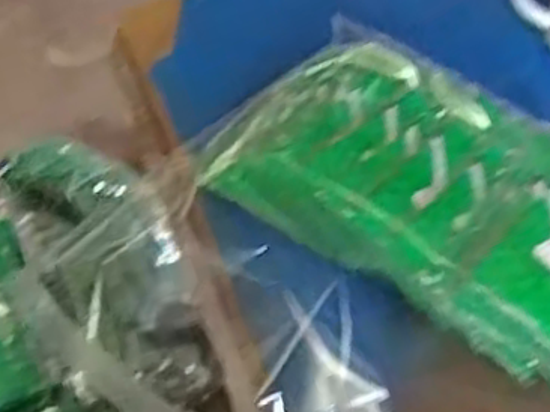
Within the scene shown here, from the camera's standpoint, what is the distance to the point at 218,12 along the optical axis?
727 mm

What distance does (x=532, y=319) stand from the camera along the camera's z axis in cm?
52.6

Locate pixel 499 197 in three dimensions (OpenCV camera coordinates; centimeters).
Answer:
(12.8, -0.5, 57.3)

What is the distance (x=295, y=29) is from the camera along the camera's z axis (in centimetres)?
75.8

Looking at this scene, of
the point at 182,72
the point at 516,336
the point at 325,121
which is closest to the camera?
the point at 516,336

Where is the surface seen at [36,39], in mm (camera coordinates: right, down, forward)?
(-445, -310, 1839)

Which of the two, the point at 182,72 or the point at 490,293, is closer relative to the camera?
the point at 490,293

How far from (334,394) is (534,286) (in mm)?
122

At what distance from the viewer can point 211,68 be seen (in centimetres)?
71.9

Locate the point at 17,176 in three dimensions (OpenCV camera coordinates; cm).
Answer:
(-41.1, -4.7, 157.9)

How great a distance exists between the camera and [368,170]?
0.576m

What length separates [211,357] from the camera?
0.527 meters

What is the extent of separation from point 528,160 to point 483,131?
0.034m

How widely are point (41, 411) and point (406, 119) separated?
0.816 metres

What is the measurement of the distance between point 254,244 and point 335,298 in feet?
0.182

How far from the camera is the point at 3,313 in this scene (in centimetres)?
127.7

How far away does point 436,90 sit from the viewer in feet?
2.032

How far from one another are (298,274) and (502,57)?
0.306 metres

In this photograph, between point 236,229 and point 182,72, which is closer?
point 236,229

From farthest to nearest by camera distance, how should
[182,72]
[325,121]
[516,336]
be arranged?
[182,72]
[325,121]
[516,336]

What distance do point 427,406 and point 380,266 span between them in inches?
3.07

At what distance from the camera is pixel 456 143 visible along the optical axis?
0.599 meters

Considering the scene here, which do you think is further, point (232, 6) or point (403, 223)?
point (232, 6)
